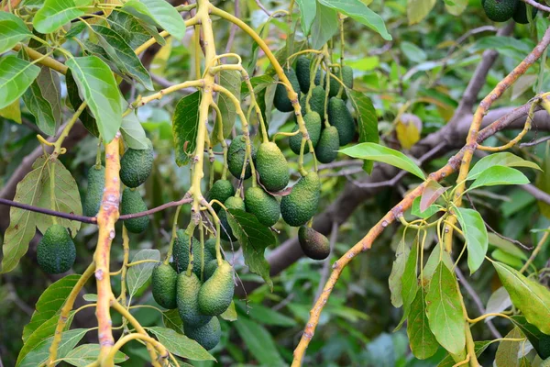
Input: Tell me the distance between the avocado at (217, 291) and the large green leaf at (445, 310). Round it.
Output: I get 0.4 m.
Input: From the camera, how far is the avocado at (217, 291)? Round it.
Output: 1.7 m.
Input: What's the straight distance from pixel (258, 254) over to pixel (171, 275)? Round it.
Output: I'd say 0.2 m.
